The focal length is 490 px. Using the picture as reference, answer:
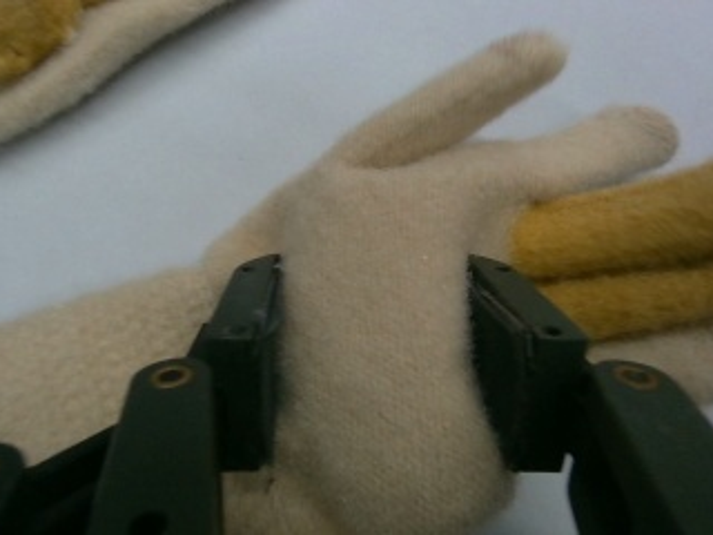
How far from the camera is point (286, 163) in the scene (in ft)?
0.45

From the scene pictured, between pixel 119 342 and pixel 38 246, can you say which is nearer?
pixel 119 342

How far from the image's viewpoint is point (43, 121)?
13.5cm

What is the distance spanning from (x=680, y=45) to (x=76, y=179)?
213 millimetres

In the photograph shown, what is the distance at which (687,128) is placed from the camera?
16.7 centimetres

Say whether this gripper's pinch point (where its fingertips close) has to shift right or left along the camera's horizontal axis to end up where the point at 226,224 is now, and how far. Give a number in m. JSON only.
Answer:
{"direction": "left", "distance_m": 0.037}

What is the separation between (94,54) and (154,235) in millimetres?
55

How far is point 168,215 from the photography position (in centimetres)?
12.7

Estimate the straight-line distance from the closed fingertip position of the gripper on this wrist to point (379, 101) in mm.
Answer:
71

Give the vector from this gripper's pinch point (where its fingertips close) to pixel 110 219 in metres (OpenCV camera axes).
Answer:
(-0.068, -0.019, 0.012)

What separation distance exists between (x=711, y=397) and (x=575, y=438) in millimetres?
42

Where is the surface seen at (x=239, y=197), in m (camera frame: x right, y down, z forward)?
(-0.033, -0.019, 0.132)

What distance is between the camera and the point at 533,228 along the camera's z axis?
9.9cm

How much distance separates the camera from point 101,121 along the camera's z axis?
0.14 m

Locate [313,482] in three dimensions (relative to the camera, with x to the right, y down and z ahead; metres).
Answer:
(-0.007, 0.035, 0.078)

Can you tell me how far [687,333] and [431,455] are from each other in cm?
5.7

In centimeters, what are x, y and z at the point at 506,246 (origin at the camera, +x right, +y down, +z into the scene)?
(3.0, -0.4, 9.9)

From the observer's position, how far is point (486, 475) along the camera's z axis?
0.07 meters

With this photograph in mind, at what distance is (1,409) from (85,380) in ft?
0.05

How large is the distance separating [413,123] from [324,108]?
57 mm

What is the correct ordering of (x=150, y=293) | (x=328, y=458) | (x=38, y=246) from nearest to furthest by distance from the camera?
(x=328, y=458) → (x=150, y=293) → (x=38, y=246)

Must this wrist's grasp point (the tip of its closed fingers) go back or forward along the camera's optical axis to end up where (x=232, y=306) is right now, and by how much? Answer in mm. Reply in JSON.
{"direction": "back", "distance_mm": 37}

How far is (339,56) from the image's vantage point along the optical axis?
0.16 metres

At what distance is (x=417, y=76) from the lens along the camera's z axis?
15.9 cm

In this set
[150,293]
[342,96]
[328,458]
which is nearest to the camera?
[328,458]

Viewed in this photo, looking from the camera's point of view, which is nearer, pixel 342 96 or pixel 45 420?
pixel 45 420

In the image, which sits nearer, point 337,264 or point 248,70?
point 337,264
